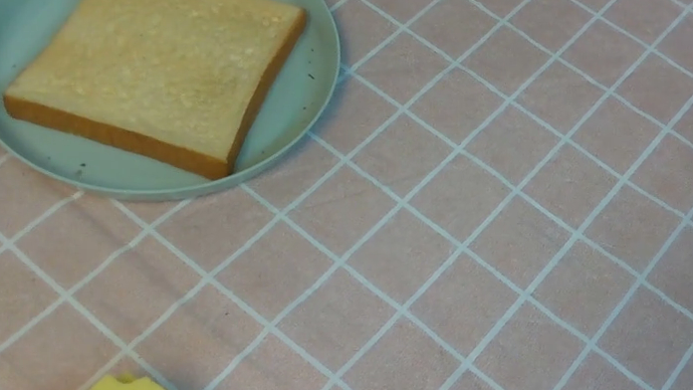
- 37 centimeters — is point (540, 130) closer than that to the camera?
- No
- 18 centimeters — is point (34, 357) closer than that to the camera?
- No
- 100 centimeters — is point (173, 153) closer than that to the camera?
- Yes
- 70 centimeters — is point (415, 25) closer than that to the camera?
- Yes
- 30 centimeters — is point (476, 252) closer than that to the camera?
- No
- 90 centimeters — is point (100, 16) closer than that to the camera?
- Yes
